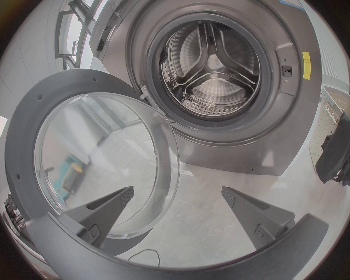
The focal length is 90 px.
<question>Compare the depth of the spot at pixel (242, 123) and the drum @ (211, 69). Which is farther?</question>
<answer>The drum @ (211, 69)</answer>
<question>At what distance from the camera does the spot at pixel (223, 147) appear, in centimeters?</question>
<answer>33.1 cm</answer>
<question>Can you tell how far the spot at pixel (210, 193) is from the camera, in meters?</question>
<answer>0.439 m</answer>
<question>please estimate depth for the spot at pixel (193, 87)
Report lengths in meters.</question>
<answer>0.503 m</answer>
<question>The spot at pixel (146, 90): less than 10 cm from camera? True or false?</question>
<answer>False</answer>
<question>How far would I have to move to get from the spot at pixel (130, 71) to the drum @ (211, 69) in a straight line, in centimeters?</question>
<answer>36.4 cm</answer>
